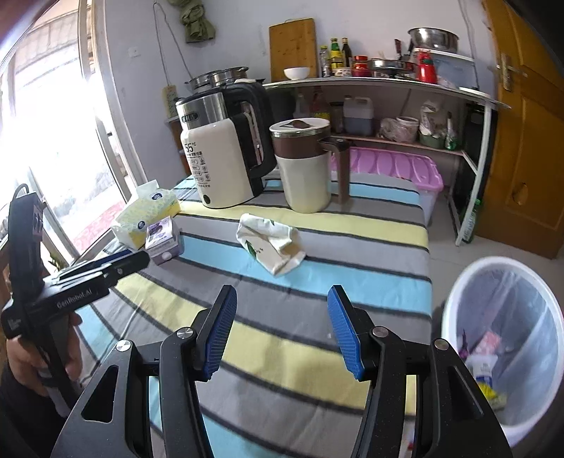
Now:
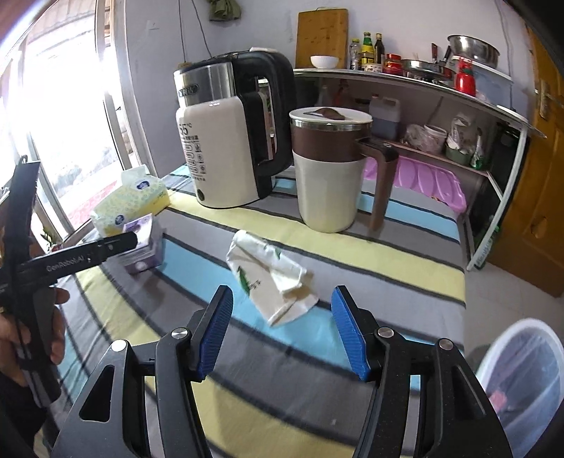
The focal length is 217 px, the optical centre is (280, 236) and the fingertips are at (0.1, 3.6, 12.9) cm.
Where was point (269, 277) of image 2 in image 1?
[269, 244]
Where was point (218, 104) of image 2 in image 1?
[215, 125]
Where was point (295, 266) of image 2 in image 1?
[285, 227]
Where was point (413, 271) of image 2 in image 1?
[379, 230]
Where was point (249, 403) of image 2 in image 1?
[264, 331]
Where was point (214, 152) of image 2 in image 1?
[216, 163]
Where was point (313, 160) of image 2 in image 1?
[291, 159]
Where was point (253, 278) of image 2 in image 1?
[257, 247]
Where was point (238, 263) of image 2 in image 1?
[245, 238]
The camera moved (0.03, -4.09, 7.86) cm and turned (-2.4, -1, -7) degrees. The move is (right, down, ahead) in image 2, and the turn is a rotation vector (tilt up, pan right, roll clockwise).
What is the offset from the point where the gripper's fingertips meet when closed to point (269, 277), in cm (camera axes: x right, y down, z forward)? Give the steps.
Same point in image 1: (269, 244)
Lens distortion: small
Corrected for the turn = (269, 244) rotated by (2.4, 1, 7) degrees = (272, 234)
Disparity in y = 234 - 277 = -43 px
Pixels from centre = 234 - 236 = -2 px
Depth = (focal length * move down - pixels from centre * move ahead) / disparity = (217 * (-4.09) - (-2) * 7.86) / (-43) = (-887.53 - (-15.72)) / (-43) = -871.81 / (-43) = 20.3 cm
Right of the camera = (x - centre x) * depth / focal length = (269 - 280) * 20.3 / 217 = -1.0 cm
Down from the camera = (y - centre y) * depth / focal length = (277 - 236) * 20.3 / 217 = 3.8 cm
From the fingertips = (right, down, depth) - fingertips = (-1.0, 3.8, 20.3) - (0.1, 3.6, 12.9) = (-1.1, 0.2, 7.4) cm
Between the fingers? no
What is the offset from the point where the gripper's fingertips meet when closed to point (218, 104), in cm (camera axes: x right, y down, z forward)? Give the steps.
Same point in image 1: (215, 125)
Lens distortion: too large to triangulate
Estimated depth ~ 22.8 cm
Right of the camera ~ -7.8 cm
Down from the camera ~ -16.7 cm
From the fingertips = (right, down, depth) - fingertips = (-7.8, -16.7, 22.8) - (0.1, 3.6, 12.9) = (-7.9, -20.3, 9.9) cm
Between the fingers? no
